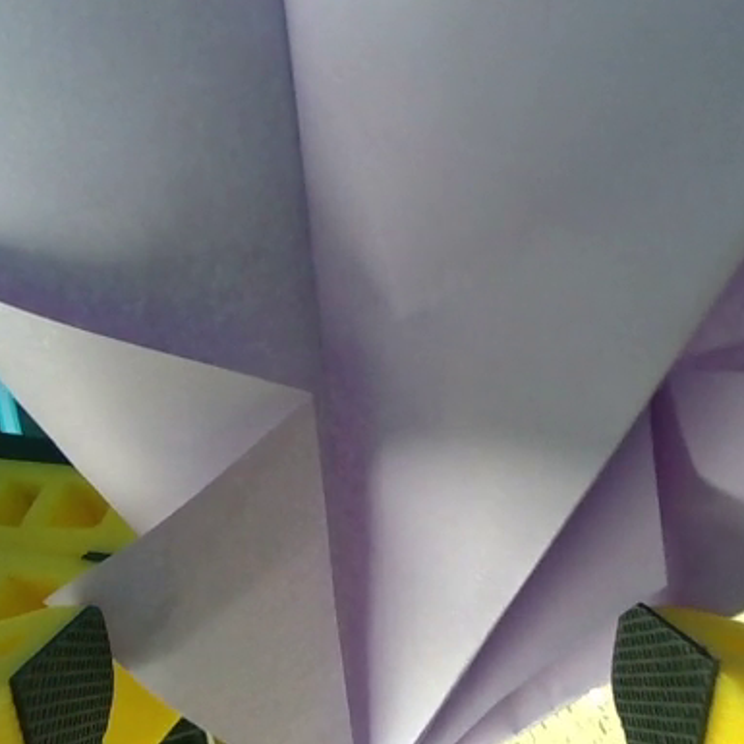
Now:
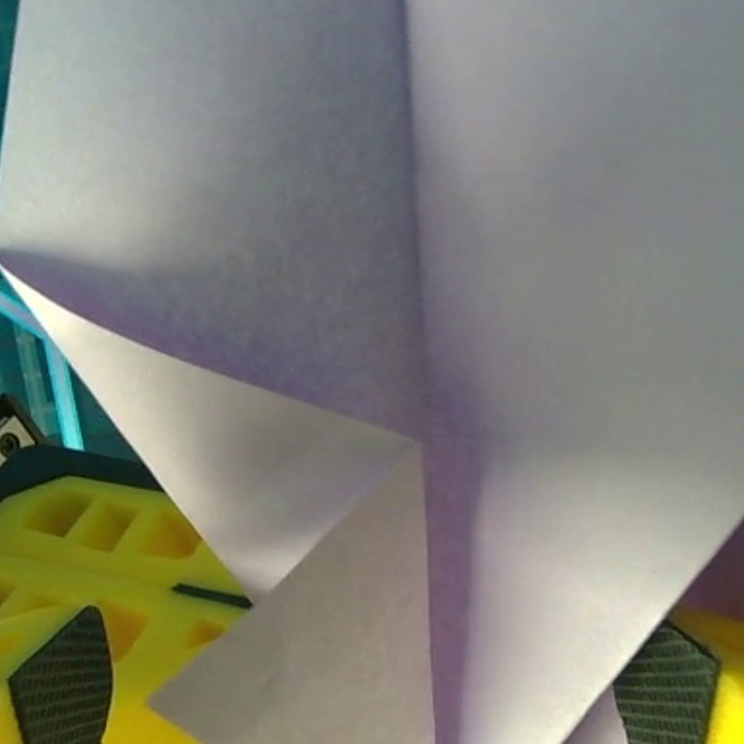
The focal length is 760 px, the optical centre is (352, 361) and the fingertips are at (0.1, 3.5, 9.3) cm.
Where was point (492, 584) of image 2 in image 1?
[386, 531]
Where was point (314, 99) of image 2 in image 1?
[193, 73]
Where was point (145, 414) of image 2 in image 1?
[44, 383]
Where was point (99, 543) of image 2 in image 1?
[5, 520]
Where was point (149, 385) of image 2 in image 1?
[46, 354]
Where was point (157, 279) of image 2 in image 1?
[47, 252]
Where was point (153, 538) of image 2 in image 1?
[60, 510]
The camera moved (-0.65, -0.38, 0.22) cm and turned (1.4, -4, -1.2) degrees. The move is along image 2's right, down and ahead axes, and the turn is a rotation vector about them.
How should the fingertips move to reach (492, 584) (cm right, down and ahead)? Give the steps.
Same point in image 1: (386, 531)
Lens distortion: small
Without the rotation = (386, 531) rotated by (-1.4, 4, 1.2) degrees = (436, 553)
Parallax in x = 436 − 492 = -56 px
Pixels from centre = 436 − 352 = 84 px
Depth = (focal length × move right − pixels from centre × move ahead) / parallax = (760 × (-0.65) − 84 × 0.22) / (-56) = (-494 − 18.48) / (-56) = -512.48 / (-56) = 9.2 cm
Right of the camera = (x − centre x) × depth / focal length = (492 − 352) × 9.2 / 760 = 1.7 cm
Down from the camera = (y − centre y) × depth / focal length = (584 − 361) × 9.2 / 760 = 2.7 cm
From the fingertips = (right, down, depth) − fingertips = (1.7, 2.7, 9.2) − (0.1, 3.5, 9.3) = (1.6, -0.8, -0.1) cm
Between the fingers? yes
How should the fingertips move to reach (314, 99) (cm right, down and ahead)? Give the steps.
Same point in image 1: (193, 73)
Lens distortion: small
Without the rotation = (193, 73) rotated by (-1.4, 4, 1.2) degrees = (255, 95)
Parallax in x = 255 − 314 = -59 px
Pixels from centre = 255 − 352 = -97 px
Depth = (focal length × move right − pixels from centre × move ahead) / parallax = (760 × (-0.65) − (-97) × 0.22) / (-59) = (-494 − (-21.34)) / (-59) = -472.66 / (-59) = 8.0 cm
Right of the camera = (x − centre x) × depth / focal length = (314 − 352) × 8.0 / 760 = -0.4 cm
Down from the camera = (y − centre y) × depth / focal length = (99 − 361) × 8.0 / 760 = -2.8 cm
From the fingertips = (right, down, depth) − fingertips = (-0.4, -2.8, 8.0) − (0.1, 3.5, 9.3) = (-0.5, -6.3, -1.3) cm
Between the fingers? no
